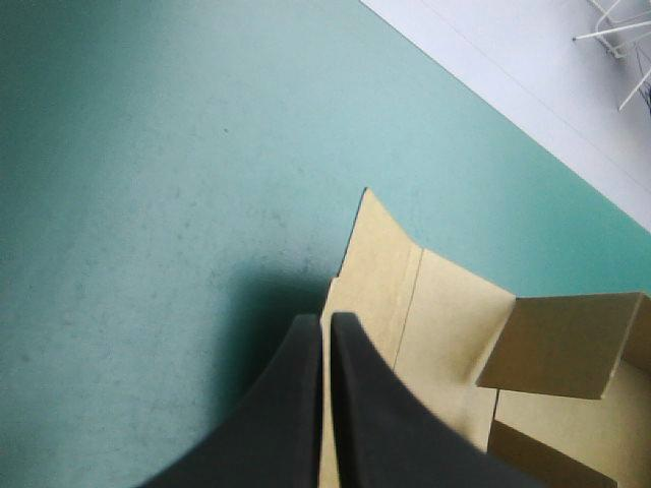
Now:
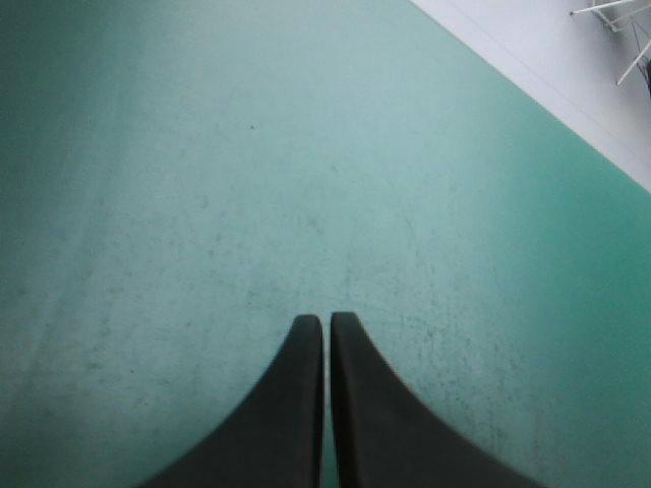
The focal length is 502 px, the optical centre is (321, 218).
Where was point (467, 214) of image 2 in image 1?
[428, 218]
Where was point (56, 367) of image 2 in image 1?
[35, 321]
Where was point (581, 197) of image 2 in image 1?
[547, 211]
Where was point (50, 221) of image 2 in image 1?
[38, 199]
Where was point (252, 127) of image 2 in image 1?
[226, 130]
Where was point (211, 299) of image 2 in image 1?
[176, 276]
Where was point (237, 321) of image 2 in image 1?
[199, 297]
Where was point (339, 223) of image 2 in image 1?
[301, 218]
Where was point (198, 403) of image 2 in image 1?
[158, 363]
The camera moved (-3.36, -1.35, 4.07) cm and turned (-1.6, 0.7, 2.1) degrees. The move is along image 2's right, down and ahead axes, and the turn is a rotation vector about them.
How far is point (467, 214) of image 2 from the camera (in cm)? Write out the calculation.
Same point in image 1: (428, 218)
Lens distortion: small
Without the rotation = (428, 218) rotated by (1.6, -0.7, -2.1) degrees = (421, 200)
Shift in x = 421 − 467 = -46 px
Pixels from centre = 421 − 321 = 100 px
Depth = (focal length × move right − pixels from centre × move ahead) ÷ shift = (502 × (-3.36) − 100 × 4.07) ÷ (-46) = (-1686.72 − 407) ÷ (-46) = -2093.72 ÷ (-46) = 45.5 cm
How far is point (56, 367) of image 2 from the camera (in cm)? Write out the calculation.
Same point in image 1: (35, 321)
Lens distortion: small
Without the rotation = (35, 321) rotated by (1.6, -0.7, -2.1) degrees = (32, 318)
Shift in y = 318 − 367 = -49 px
Pixels from centre = 318 − 218 = 100 px
Depth = (focal length × move down − pixels from centre × move ahead) ÷ shift = (502 × (-1.35) − 100 × 4.07) ÷ (-49) = (-677.7 − 407) ÷ (-49) = -1084.7 ÷ (-49) = 22.1 cm
